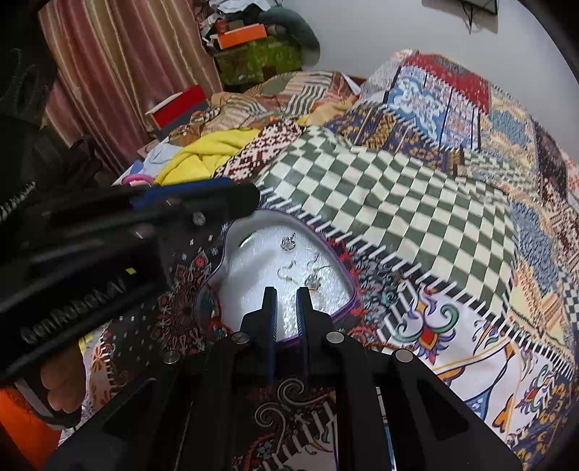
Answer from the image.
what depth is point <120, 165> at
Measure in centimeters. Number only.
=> 122.9
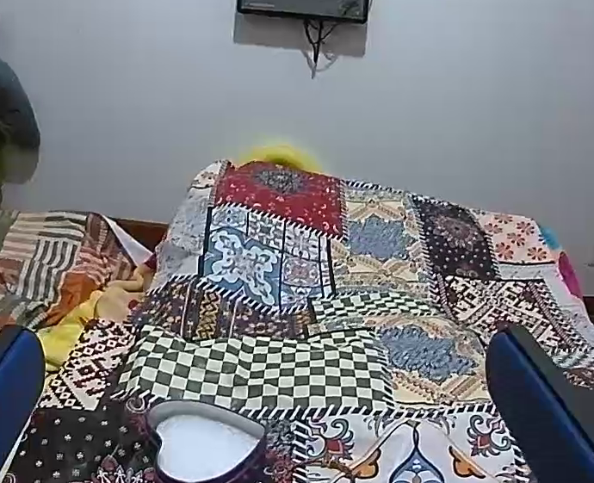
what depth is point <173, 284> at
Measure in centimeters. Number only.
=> 73.9
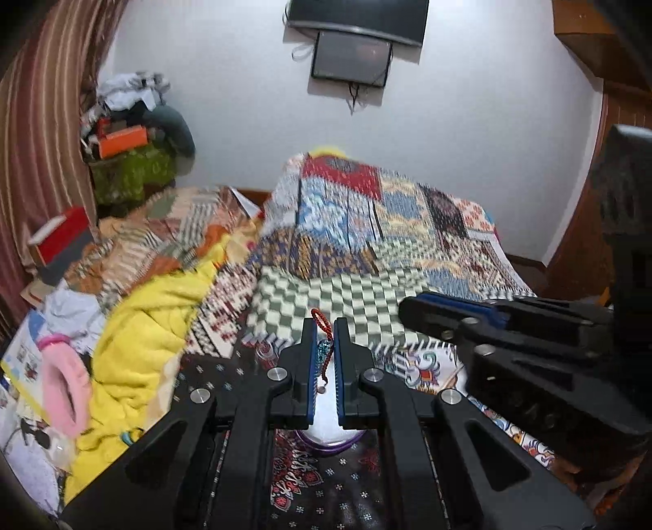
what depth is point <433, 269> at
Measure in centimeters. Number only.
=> 41.8
